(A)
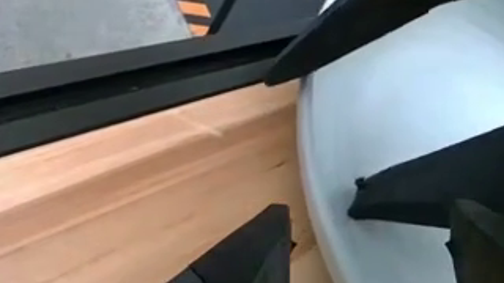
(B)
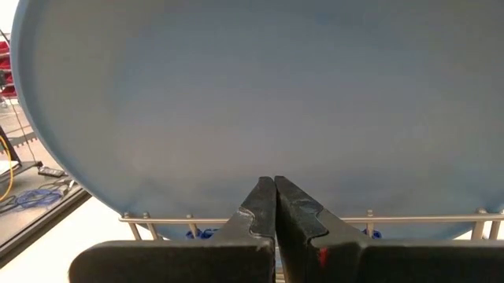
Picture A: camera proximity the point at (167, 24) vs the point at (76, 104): the point at (76, 104)
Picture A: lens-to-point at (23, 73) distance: 0.132 meters
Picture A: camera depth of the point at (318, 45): 0.125 meters
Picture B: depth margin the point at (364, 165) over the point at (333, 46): 0.030 meters
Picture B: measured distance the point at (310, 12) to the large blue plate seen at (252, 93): 0.043 meters
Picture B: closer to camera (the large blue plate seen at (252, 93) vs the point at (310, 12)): the point at (310, 12)
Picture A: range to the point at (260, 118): 0.162 meters
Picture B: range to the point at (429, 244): 0.036 meters
